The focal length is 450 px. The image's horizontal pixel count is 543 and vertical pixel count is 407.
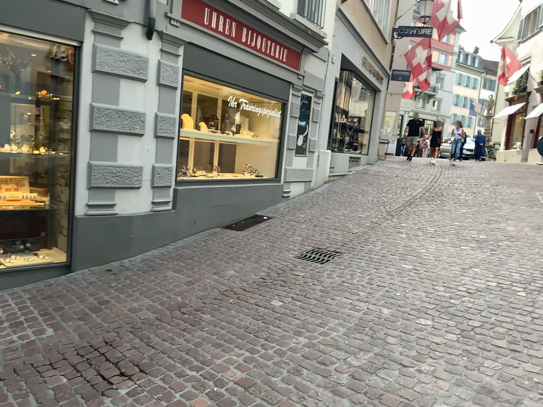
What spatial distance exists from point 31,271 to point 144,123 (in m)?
1.79

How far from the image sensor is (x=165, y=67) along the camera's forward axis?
4.88m

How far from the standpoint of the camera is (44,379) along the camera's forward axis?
260cm

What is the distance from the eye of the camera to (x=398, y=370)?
2.60 metres

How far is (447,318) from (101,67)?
146 inches

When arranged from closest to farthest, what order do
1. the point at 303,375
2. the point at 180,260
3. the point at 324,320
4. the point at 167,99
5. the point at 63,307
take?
the point at 303,375
the point at 324,320
the point at 63,307
the point at 180,260
the point at 167,99

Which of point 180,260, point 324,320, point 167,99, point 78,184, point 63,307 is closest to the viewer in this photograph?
point 324,320

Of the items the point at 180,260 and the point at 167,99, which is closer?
the point at 180,260

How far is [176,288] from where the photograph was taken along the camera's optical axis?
13.0 feet

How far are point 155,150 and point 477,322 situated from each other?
3.49 meters

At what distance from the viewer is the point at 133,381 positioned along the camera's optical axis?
256 cm

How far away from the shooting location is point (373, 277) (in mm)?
4316

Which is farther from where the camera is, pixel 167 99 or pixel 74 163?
pixel 167 99

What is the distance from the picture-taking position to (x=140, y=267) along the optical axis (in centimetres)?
448

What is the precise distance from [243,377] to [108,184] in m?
2.69

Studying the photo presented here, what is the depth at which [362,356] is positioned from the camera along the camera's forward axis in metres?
2.77

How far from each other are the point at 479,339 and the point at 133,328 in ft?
7.79

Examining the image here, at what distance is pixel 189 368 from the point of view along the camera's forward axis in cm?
267

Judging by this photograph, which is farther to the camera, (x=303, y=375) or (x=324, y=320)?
(x=324, y=320)

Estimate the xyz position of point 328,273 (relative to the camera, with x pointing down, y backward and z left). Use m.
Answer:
(0.68, -4.42, -0.60)

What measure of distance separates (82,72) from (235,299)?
2513 millimetres

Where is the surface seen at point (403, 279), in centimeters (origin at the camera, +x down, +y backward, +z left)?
(72, -428, -128)

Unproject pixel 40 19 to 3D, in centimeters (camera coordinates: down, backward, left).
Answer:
(-158, -387, 194)
